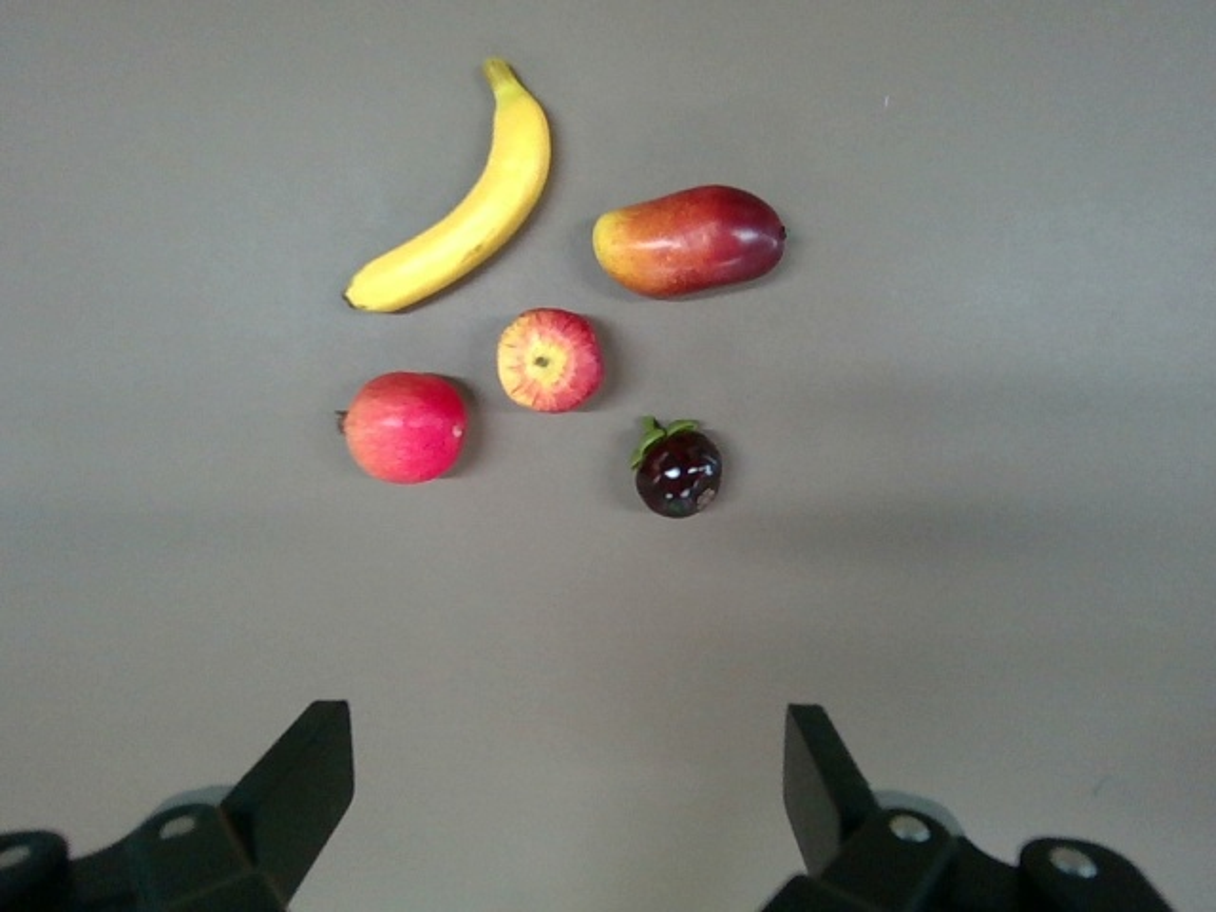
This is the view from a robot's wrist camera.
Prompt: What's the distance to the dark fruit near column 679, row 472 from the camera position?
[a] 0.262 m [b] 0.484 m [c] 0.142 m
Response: b

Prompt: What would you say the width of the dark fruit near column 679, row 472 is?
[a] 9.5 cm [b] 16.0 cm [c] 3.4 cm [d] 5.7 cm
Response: d

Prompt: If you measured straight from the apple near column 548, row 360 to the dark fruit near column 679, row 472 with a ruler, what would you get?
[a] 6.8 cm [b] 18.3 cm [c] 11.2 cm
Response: c

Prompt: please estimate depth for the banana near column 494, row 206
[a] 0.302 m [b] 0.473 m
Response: b

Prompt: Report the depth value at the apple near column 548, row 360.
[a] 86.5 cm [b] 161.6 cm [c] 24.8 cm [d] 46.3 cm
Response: d

